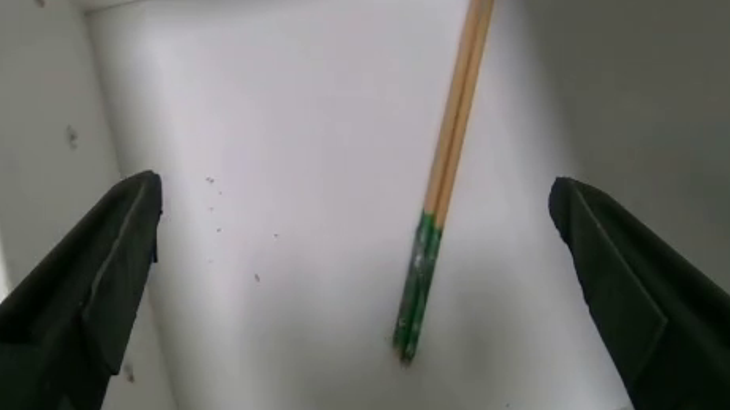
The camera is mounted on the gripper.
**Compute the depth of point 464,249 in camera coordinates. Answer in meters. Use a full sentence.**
Along the camera's viewing axis, point 464,249 is 0.292 m out.

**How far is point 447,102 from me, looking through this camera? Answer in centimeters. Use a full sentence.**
The range from the camera to point 447,102 is 30.1 cm.

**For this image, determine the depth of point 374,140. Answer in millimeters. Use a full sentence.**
The depth of point 374,140 is 294 mm.

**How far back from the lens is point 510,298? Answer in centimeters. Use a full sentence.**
Point 510,298 sits 29.2 cm from the camera.

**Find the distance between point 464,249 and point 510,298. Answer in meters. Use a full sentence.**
The 3D distance between point 464,249 and point 510,298 comes to 0.037 m.

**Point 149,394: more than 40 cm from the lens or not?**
Nope.

